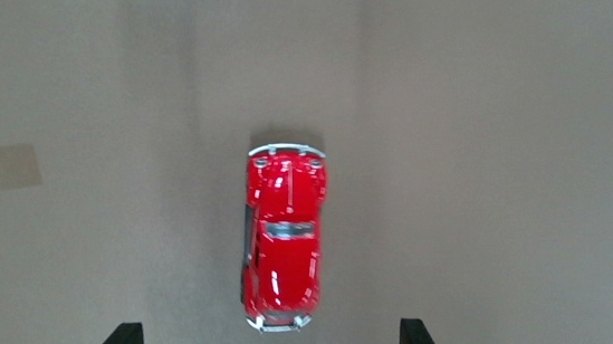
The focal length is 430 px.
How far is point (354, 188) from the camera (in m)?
0.266
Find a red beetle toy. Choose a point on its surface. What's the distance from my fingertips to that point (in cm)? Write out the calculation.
Where the fingertips would meet: at (274, 329), depth ≈ 16.4 cm
Red beetle toy: at (283, 239), depth ≈ 22.8 cm
Ahead = object depth - fingertip depth = 22.8 - 16.4 = 6.4 cm
Right of the fingertips ≈ 0.1 cm
Down from the fingertips ≈ -2.3 cm
Straight-line distance = sqrt(ahead^2 + right^2 + down^2) = sqrt(6.4^2 + 0.1^2 + (-2.3)^2) = 6.8 cm
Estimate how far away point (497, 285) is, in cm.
30.3
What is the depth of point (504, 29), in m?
0.260
